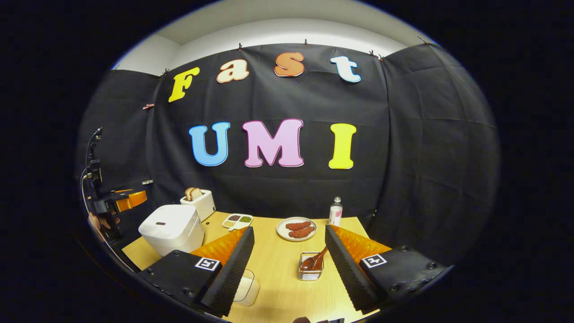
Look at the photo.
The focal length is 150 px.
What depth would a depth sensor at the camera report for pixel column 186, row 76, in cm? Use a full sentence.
In camera coordinates, pixel column 186, row 76 has a depth of 72.2 centimetres.
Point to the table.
column 273, row 260
